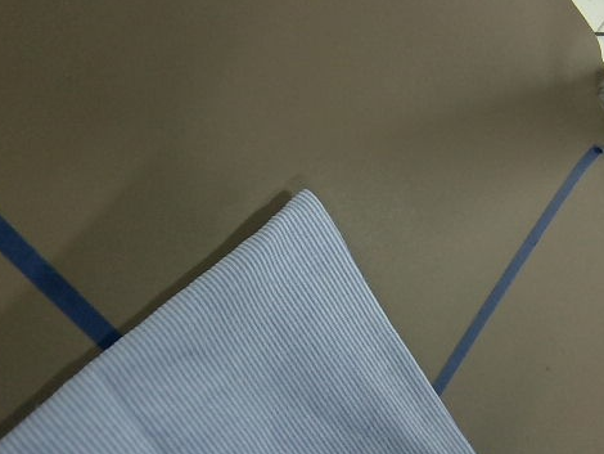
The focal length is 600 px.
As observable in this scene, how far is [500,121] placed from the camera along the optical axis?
0.408m

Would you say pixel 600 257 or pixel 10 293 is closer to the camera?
pixel 10 293

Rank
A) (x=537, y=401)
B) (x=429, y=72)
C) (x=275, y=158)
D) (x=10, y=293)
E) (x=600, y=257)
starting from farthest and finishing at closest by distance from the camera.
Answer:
1. (x=600, y=257)
2. (x=537, y=401)
3. (x=429, y=72)
4. (x=275, y=158)
5. (x=10, y=293)

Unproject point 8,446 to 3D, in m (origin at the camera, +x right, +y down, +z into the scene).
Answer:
(-0.118, 0.088, 0.241)

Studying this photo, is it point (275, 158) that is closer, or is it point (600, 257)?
point (275, 158)

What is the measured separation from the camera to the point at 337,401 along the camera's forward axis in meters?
0.318

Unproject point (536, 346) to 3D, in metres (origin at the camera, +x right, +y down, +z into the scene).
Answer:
(0.163, 0.083, 0.413)

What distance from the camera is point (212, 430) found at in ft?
0.923

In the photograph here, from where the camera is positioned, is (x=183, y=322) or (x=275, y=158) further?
(x=275, y=158)

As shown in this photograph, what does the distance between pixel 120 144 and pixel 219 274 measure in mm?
76

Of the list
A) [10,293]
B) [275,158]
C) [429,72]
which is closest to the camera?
[10,293]

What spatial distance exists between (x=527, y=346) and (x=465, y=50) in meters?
0.204

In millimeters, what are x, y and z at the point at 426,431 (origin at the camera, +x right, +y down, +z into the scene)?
(73, 120, 351)

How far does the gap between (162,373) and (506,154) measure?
0.894ft

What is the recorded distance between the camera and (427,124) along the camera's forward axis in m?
0.373

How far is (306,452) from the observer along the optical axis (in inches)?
12.05

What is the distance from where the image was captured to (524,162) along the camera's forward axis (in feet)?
1.373

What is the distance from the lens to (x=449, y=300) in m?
0.373

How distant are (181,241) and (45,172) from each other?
0.067 metres

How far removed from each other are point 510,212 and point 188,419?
0.837 feet

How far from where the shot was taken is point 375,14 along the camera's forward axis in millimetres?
356

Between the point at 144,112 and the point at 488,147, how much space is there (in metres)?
0.233

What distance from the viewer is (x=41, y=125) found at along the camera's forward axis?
257 millimetres
